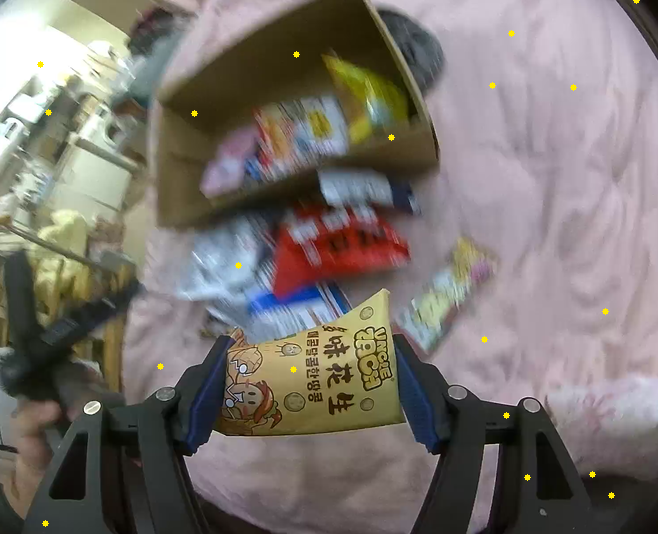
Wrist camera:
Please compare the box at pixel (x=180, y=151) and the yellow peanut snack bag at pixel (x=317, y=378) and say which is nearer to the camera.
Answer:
The yellow peanut snack bag
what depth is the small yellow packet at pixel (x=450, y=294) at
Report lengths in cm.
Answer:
17.2 centimeters
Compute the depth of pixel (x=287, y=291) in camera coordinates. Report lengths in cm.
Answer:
19.9 centimeters
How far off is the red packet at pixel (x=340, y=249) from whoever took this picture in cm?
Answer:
19.0 centimeters
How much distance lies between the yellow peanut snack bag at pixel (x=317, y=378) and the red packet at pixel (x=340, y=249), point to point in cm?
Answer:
11.2 centimeters
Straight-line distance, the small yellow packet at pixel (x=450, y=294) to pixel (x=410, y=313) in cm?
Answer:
3.3 centimeters
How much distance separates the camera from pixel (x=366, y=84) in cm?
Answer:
18.1 centimeters
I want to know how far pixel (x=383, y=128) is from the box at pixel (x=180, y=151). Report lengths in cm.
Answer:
25.2 centimeters
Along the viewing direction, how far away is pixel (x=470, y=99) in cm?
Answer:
21.3 centimeters
